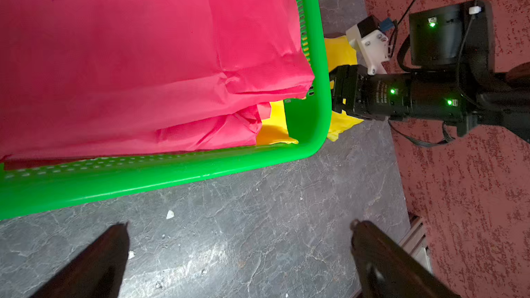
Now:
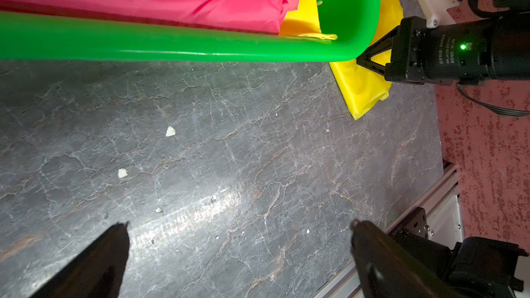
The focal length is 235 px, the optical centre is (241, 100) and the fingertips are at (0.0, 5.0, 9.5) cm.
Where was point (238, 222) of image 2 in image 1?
[225, 292]
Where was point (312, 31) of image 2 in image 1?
[281, 136]
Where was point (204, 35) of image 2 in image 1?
[204, 161]
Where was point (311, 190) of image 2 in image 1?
[288, 255]
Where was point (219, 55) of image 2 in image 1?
[213, 174]
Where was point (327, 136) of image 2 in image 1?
[301, 204]
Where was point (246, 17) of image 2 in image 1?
[232, 140]
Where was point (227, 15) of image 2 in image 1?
[219, 140]
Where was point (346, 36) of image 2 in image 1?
[307, 138]
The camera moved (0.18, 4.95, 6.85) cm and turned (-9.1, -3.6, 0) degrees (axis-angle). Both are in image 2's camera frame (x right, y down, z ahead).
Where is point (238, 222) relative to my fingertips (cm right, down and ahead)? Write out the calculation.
In image 1: (225, 292)
Lens distortion: small, but non-square pixels can throw off triangulation
Depth by eye ≈ 24.5 cm
Right of the camera ≈ -0.3 cm
Down from the camera ≈ 11.9 cm
Offset = (right, down, depth) - fingertips = (-0.3, 11.9, 24.5) - (0.0, 5.0, 9.5) = (-0.3, 6.9, 15.0) cm
Is that point where the fingertips would close? no
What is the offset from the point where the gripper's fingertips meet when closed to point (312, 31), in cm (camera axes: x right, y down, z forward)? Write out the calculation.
In image 1: (281, 136)
Lens distortion: small, but non-square pixels can throw off triangulation
Depth by eye ≈ 20.6 cm
Right of the camera ≈ 6.3 cm
Down from the camera ≈ -5.7 cm
Offset = (right, down, depth) - fingertips = (6.3, -5.7, 20.6) - (0.0, 5.0, 9.5) = (6.3, -10.7, 11.1) cm
Is that point where the fingertips would close? no
